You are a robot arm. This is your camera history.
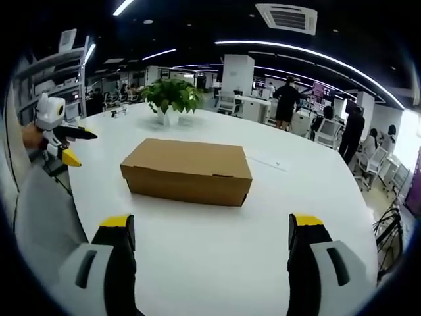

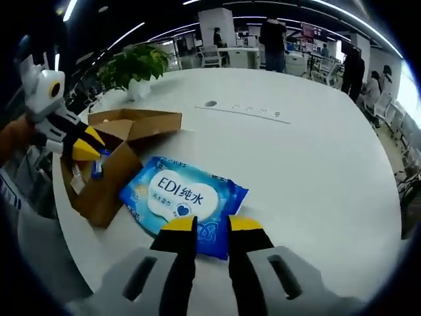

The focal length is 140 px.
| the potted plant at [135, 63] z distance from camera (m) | 0.466 |
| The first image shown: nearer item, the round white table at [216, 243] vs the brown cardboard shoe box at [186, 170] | round white table |
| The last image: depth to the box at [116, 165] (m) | 0.194 |
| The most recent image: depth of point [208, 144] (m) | 0.298 |
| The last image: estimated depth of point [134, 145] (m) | 0.338 |
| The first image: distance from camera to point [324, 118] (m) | 1.698 |
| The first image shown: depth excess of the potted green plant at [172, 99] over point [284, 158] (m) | 0.164 |
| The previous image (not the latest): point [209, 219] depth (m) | 0.278 |
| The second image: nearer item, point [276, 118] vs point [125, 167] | point [125, 167] |
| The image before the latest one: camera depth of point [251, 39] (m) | 2.888 |
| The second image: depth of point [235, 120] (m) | 0.348 |
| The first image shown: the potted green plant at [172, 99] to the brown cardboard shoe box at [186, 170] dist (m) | 0.581 |
